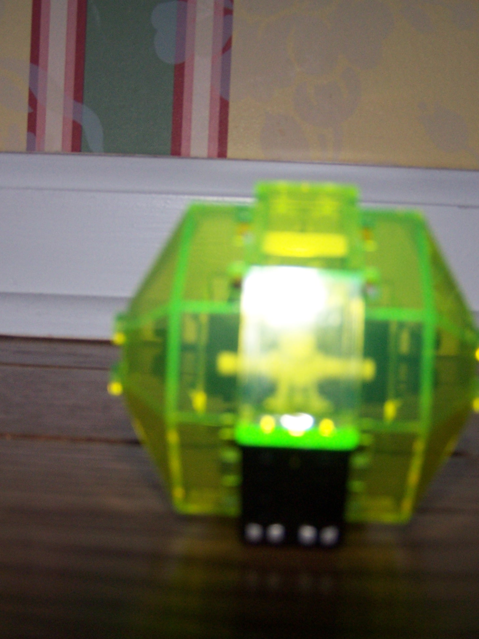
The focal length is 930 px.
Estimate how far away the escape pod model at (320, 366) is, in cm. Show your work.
Endpoints: (108, 386), (478, 386)
Physical size ≈ 6.1 cm
Size in the image = 478 − 108 = 370 px
Distance = focal length × physical size ÷ size in the image = 930 × 6.1 ÷ 370 = 15.3 cm
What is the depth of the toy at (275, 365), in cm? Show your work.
Endpoints: (108, 383), (478, 383)
Physical size ≈ 6.1 cm
Size in the image = 478 − 108 = 370 px
Distance = focal length × physical size ÷ size in the image = 930 × 6.1 ÷ 370 = 15.3 cm
